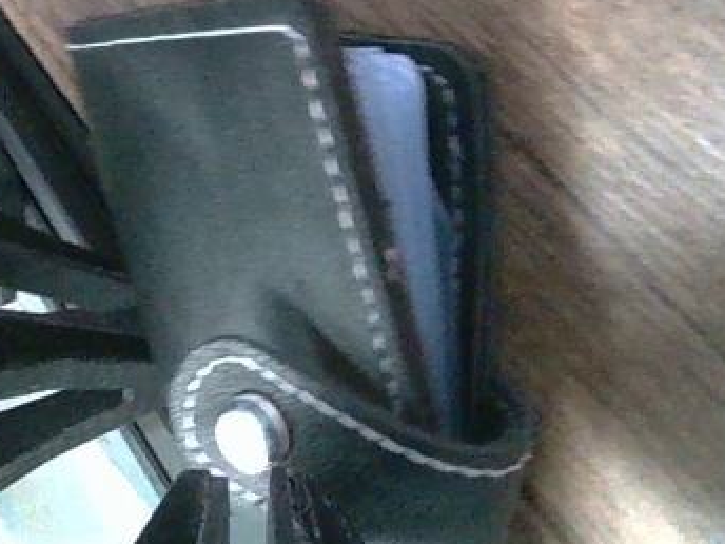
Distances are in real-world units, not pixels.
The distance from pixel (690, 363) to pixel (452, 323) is 1.0 inches.
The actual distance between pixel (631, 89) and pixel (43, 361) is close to 4.2 inches.
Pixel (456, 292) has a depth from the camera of 3.9 inches.
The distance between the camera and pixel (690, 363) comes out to 3.4 inches.
